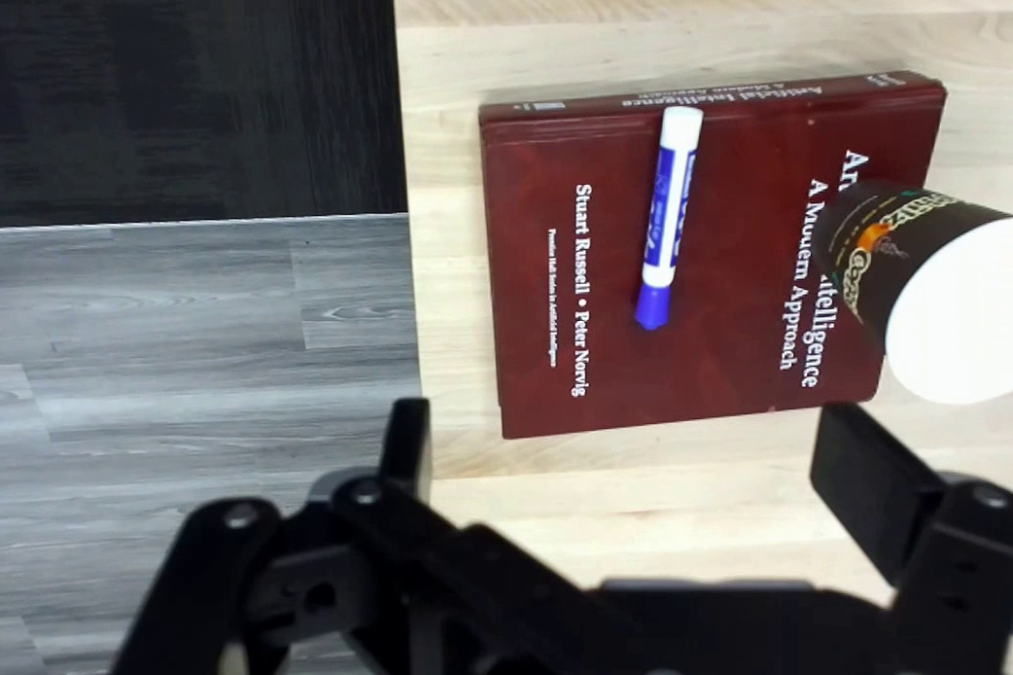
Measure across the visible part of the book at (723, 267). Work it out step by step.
Physical size ≈ 20.1 cm
Opposite edges: (709, 88), (735, 415)
Size in pixels = √((735 − 709)² + (415 − 88)²) = 328 px
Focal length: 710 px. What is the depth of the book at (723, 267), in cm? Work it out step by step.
Distance from the camera = focal length × physical size / size in pixels = 710 × 20.1 / 328 = 43.5 cm
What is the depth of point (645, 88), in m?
0.39
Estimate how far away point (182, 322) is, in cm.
136.9
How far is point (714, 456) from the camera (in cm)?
52.0
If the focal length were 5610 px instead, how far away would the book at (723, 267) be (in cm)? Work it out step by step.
Distance from the camera = focal length × physical size / size in pixels = 5610 × 20.1 / 328 = 343.8 cm
